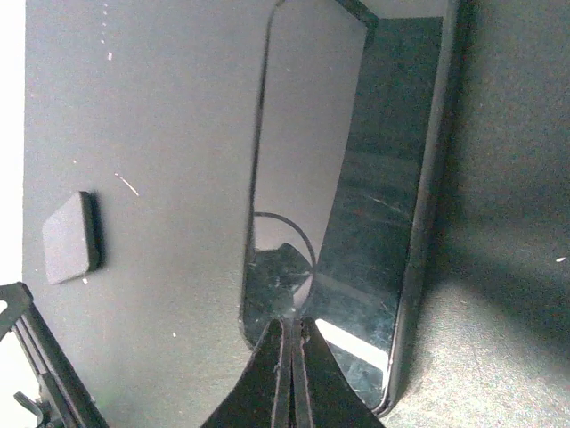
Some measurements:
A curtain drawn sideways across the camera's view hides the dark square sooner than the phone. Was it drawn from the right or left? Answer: left
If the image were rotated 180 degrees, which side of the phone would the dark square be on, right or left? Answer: right
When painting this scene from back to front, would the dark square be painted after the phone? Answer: no
